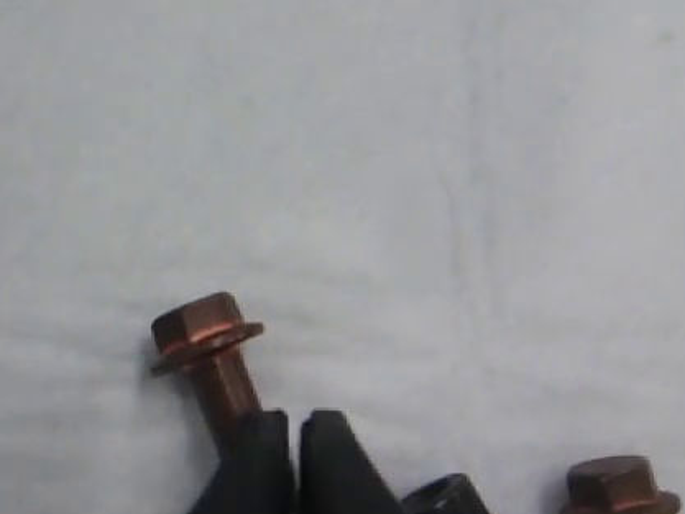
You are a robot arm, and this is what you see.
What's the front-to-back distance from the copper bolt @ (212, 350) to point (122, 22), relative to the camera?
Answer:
2.5 centimeters
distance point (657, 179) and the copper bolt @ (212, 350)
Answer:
10.1 centimeters
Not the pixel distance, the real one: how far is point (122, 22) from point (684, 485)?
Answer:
13.8 centimeters
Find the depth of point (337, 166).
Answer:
15.6 centimeters
